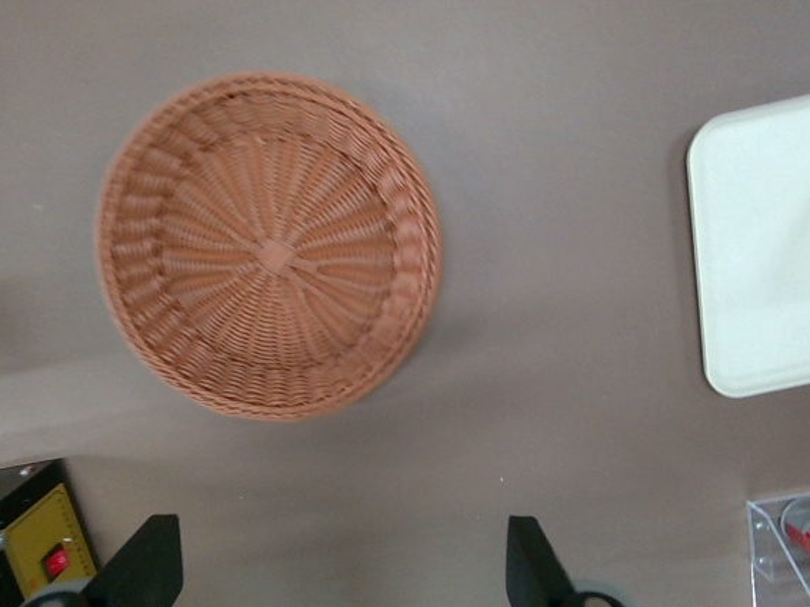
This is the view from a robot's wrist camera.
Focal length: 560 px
Would you say the round brown wicker basket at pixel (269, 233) is left or right of the gripper?
left

What advance is still needed to bring the fingertips level with the round brown wicker basket in centimetres?
37

Self-check: in my camera frame, up or down to aim at the round brown wicker basket?
up

